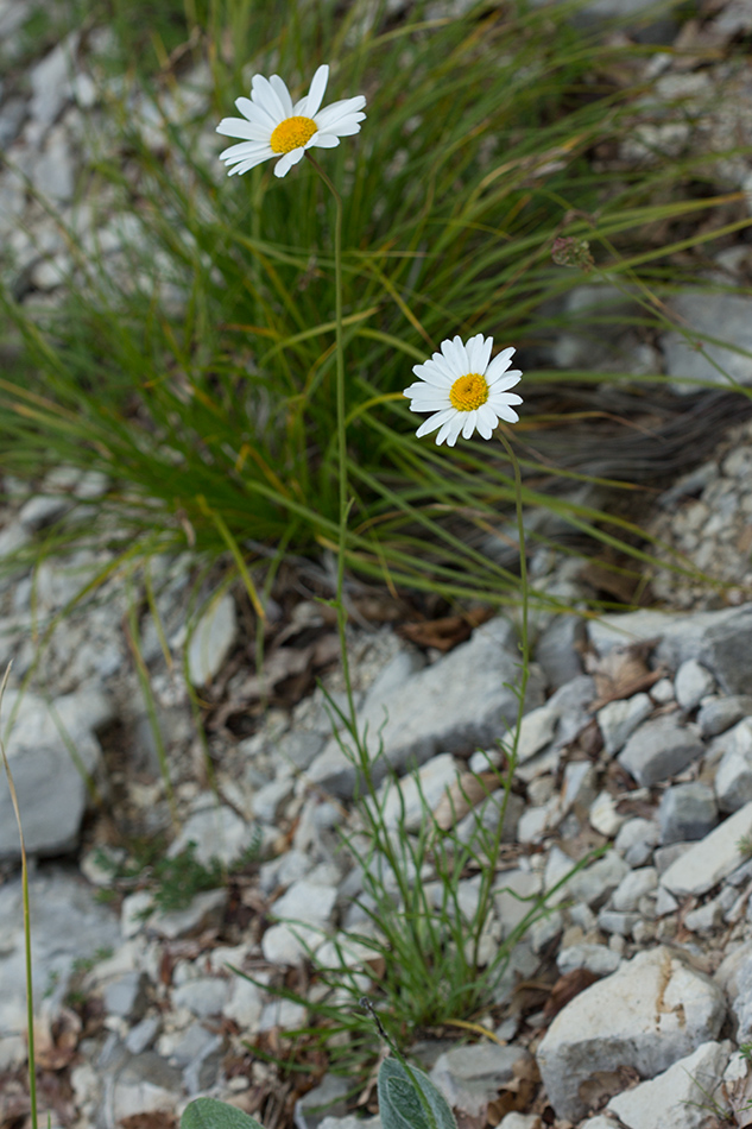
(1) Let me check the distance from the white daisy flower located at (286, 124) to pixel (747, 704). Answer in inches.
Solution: 10.5 inches
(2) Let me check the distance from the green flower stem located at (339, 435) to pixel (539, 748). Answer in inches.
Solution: 7.6 inches
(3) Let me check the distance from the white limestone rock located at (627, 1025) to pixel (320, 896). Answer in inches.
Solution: 6.2 inches
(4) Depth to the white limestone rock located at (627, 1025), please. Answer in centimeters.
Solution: 36.1 centimeters
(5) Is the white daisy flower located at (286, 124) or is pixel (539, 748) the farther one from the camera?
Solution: pixel (539, 748)
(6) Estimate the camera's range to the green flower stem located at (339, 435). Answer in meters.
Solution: 0.341 meters
